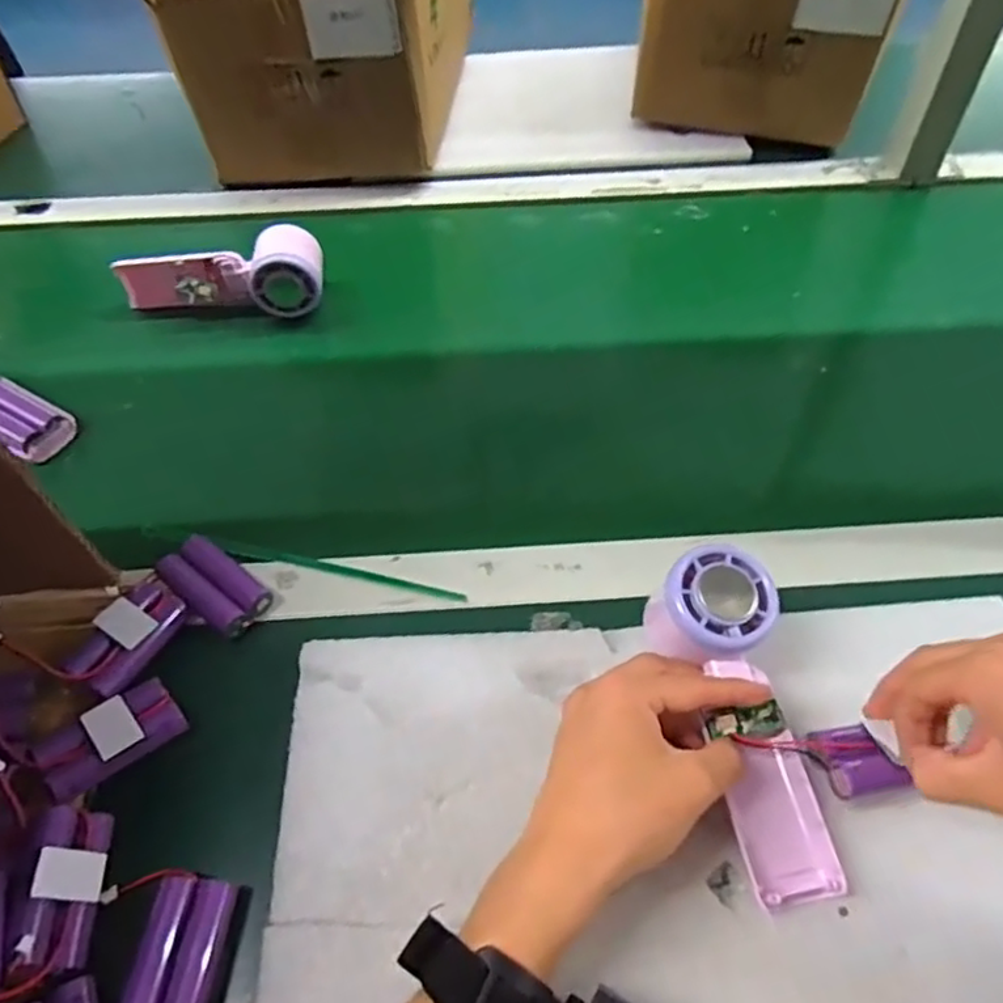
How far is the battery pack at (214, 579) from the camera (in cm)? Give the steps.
Edge pixels: (168, 554), (251, 625)
Actual size ≈ 6.6 cm
Apparent size = √((251 − 168)² + (625 − 554)²) = 109 px
Focal length ≈ 750 px
Distance from the camera = focal length × actual size / apparent size = 750 × 6.6 / 109 = 45.4 cm
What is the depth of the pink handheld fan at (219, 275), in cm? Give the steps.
Edge pixels: (110, 268), (324, 268)
Actual size ≈ 17.8 cm
Apparent size = 324 − 110 = 214 px
Distance from the camera = focal length × actual size / apparent size = 750 × 17.8 / 214 = 62.4 cm
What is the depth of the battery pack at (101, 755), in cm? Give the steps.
Edge pixels: (43, 781), (174, 700)
Actual size ≈ 8.0 cm
Apparent size = √((174 − 43)² + (781 − 700)²) = 154 px
Distance from the camera = focal length × actual size / apparent size = 750 × 8.0 / 154 = 39.0 cm
